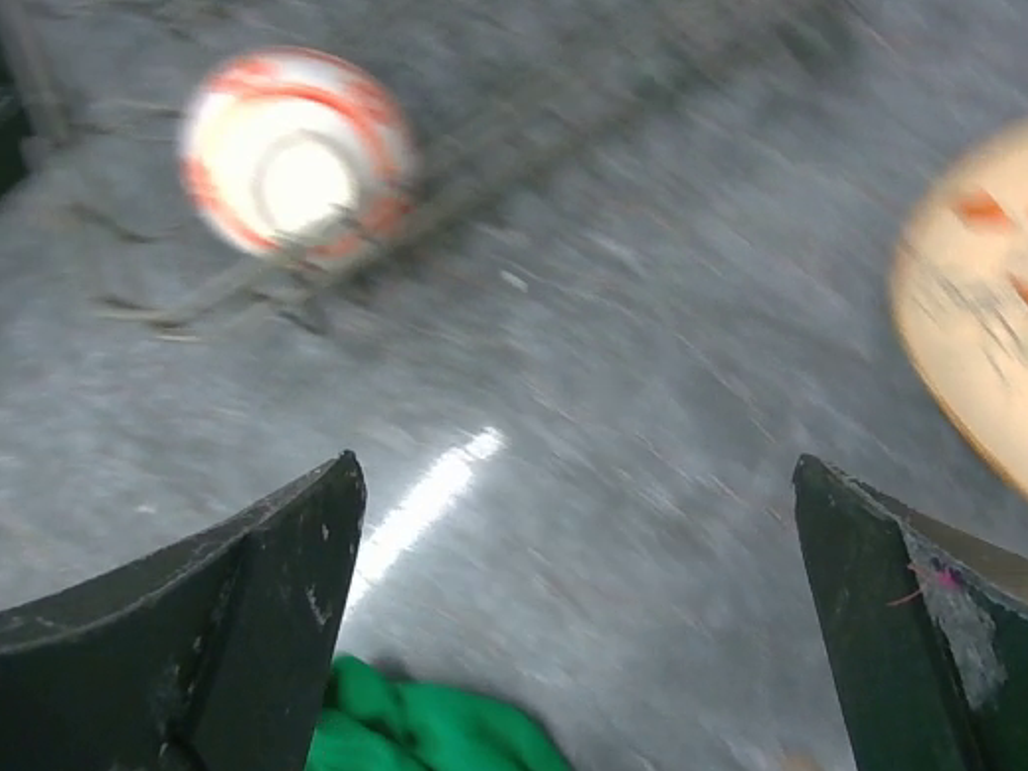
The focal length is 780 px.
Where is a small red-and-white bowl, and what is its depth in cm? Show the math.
Position in the image: (295, 143)
Opposite edges: (180, 133), (413, 176)
Span in pixels = √((413 − 180)² + (176 − 133)²) = 237 px
True span ≈ 11.1 cm
Distance = focal length × true span / span in pixels = 780 × 11.1 / 237 = 36.5 cm
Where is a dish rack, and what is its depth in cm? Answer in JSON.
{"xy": [522, 44], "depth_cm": 46.2}
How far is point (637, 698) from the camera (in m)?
0.355
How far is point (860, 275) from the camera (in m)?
0.393
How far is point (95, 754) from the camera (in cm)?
6.8
